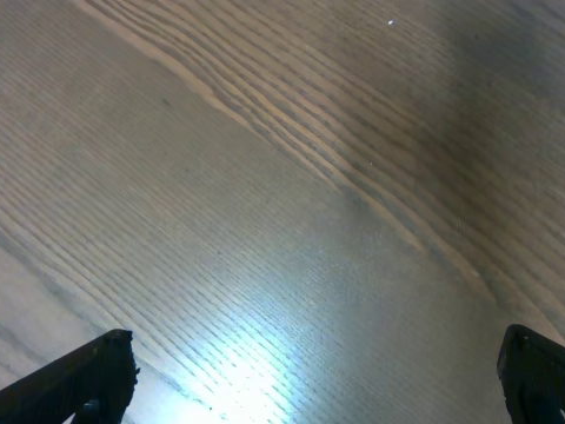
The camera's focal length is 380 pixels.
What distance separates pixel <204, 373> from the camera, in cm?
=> 28.7 centimetres
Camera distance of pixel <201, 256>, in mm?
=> 294 millimetres
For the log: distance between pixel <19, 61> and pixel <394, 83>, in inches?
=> 12.1 inches
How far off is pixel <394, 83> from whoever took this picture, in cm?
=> 28.3 centimetres
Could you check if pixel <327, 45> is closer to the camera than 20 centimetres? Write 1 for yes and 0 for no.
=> 0
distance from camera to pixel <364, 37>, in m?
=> 0.289 metres
